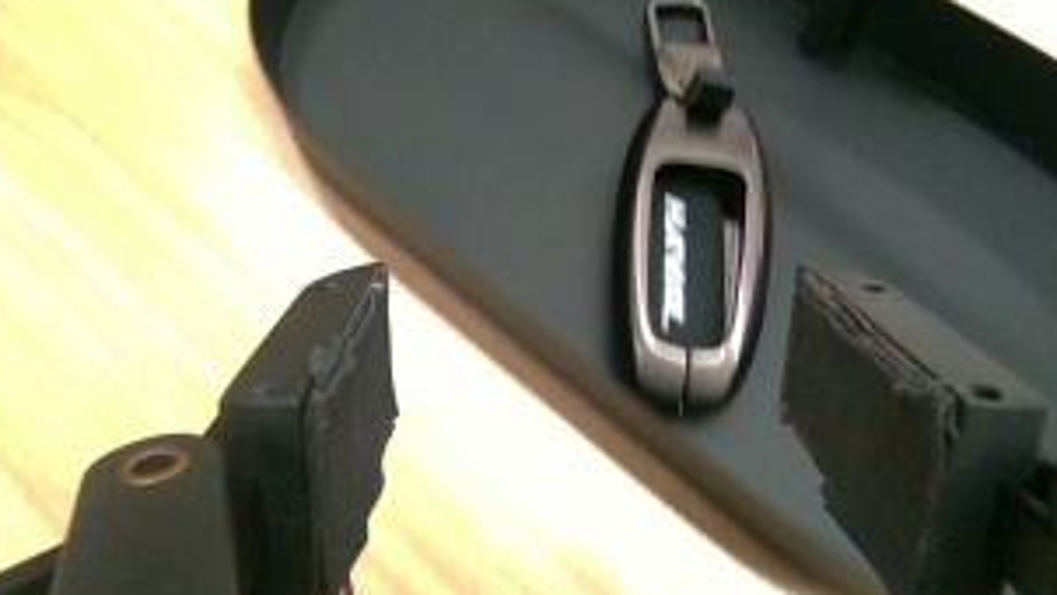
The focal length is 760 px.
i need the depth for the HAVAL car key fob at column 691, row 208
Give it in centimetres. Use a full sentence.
The distance from the camera to the HAVAL car key fob at column 691, row 208 is 20.6 centimetres.
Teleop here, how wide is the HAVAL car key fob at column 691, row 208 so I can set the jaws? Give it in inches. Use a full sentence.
For the HAVAL car key fob at column 691, row 208, the width is 1.5 inches.
